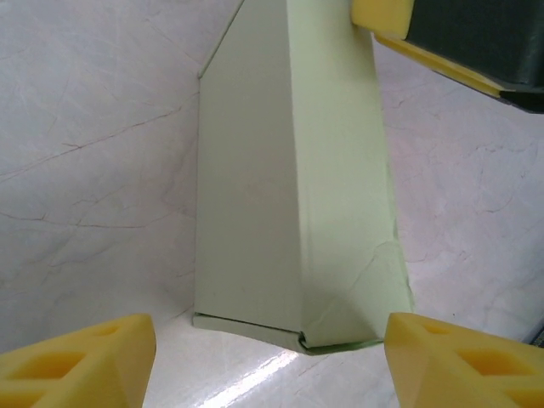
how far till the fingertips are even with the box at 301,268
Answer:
Still 1.0 centimeters.
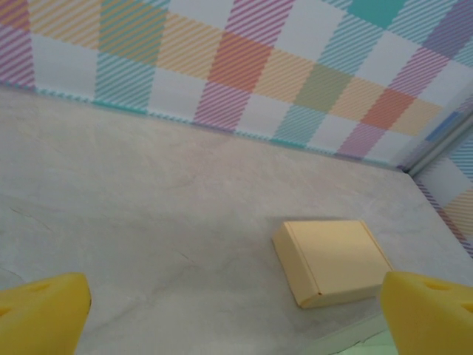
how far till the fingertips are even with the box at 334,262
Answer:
Still 22.0 centimeters.
